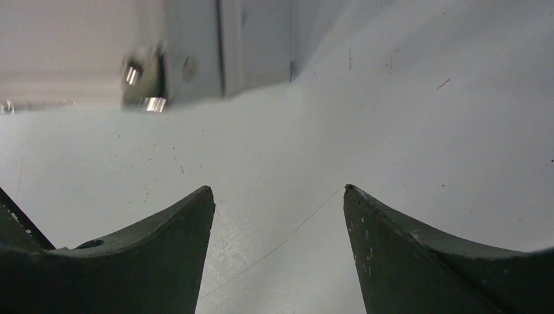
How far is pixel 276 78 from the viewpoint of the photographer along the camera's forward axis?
225 mm

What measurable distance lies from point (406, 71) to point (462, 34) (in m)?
0.040

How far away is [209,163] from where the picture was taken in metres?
0.267

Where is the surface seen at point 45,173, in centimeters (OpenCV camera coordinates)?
(-27.9, 1.8, 33.2)

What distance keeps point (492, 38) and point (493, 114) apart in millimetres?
50

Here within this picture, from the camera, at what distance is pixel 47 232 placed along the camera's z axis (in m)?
0.364

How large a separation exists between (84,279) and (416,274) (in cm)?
7.4

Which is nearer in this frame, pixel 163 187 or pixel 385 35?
pixel 385 35

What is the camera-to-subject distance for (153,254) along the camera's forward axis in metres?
0.077

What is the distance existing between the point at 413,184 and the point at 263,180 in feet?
0.412

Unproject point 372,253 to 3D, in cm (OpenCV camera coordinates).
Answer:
(3.5, 3.5, 10.4)

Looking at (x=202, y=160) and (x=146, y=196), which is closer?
(x=202, y=160)

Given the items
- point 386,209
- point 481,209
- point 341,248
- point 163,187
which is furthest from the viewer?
point 163,187

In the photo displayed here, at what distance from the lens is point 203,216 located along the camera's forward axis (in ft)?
0.417

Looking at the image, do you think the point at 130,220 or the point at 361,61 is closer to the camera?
the point at 361,61

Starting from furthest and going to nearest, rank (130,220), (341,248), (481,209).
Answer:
(130,220), (341,248), (481,209)

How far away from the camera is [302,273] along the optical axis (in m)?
0.276

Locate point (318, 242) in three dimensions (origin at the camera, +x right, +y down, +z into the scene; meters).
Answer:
(0.036, 0.078, 0.261)

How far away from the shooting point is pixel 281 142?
241 mm

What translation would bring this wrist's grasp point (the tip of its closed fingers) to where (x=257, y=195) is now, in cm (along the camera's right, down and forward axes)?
(-2.0, 1.8, 11.4)

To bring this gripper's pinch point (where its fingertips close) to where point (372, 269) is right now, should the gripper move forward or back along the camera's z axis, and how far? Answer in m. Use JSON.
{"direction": "back", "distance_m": 0.045}

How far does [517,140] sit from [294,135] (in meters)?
0.159

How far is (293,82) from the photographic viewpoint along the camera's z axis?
0.734 feet

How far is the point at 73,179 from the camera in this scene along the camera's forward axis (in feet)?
1.057

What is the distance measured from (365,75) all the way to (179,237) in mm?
173

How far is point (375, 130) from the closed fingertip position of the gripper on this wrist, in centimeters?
10.9

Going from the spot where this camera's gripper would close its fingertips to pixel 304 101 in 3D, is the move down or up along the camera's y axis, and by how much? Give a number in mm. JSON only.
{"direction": "up", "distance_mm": 62}
